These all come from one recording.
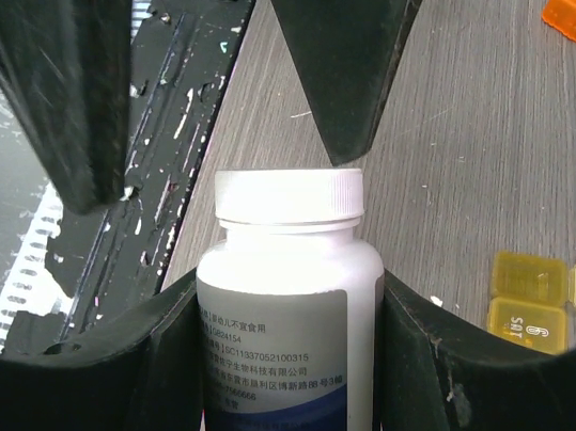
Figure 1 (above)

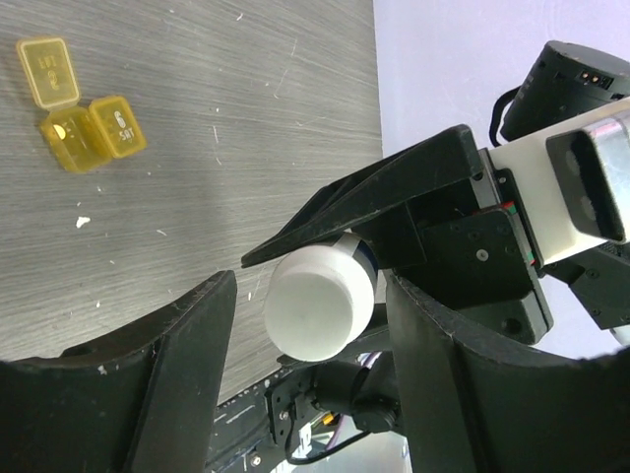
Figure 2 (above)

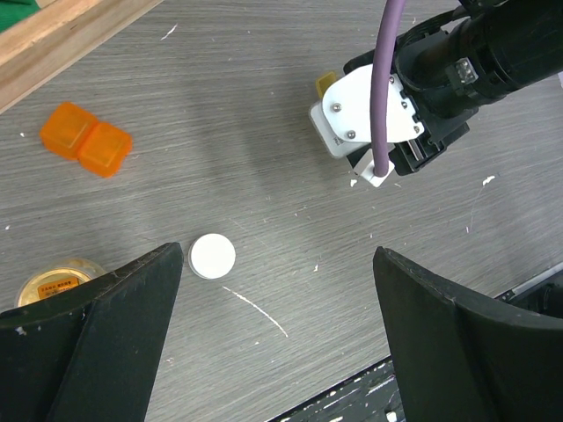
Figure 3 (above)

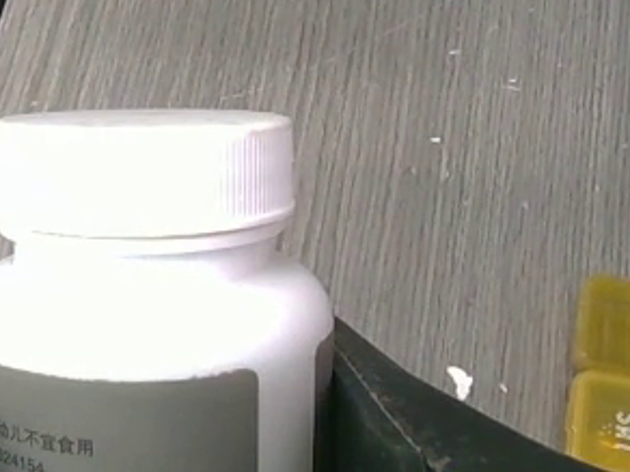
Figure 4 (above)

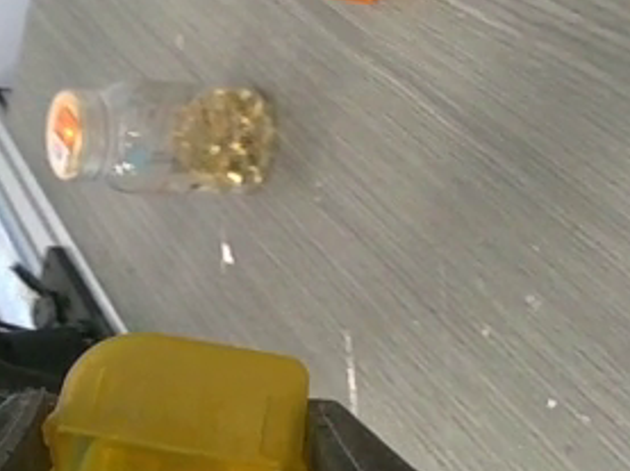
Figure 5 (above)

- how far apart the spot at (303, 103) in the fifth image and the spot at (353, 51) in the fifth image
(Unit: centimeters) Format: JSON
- {"value_cm": 3.7}
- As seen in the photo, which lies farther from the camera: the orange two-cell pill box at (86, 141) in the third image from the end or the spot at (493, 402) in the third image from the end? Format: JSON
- {"value": "orange two-cell pill box at (86, 141) in the third image from the end"}
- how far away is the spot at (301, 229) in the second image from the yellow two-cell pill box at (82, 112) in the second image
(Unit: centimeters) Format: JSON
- {"value_cm": 18.7}
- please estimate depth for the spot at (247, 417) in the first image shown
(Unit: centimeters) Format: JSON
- {"value_cm": 9.7}
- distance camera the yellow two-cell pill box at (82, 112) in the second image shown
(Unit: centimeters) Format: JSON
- {"value_cm": 26.0}
